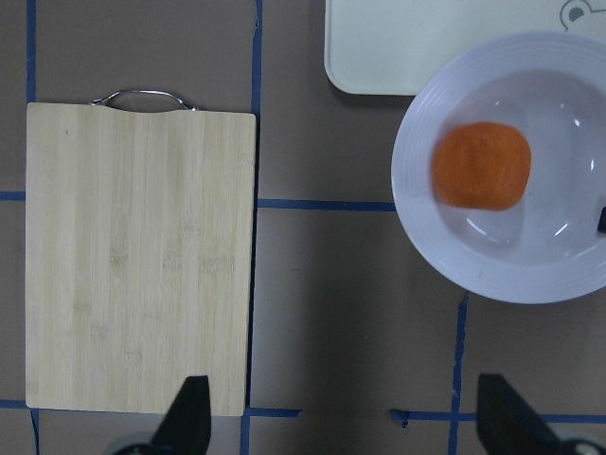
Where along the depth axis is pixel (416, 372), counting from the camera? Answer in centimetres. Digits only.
49.9
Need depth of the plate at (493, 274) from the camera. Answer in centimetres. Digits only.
44.3
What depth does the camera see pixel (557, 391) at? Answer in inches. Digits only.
19.9
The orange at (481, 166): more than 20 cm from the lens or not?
yep
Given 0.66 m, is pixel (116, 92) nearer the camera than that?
yep
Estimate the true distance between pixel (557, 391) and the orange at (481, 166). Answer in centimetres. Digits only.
29.1
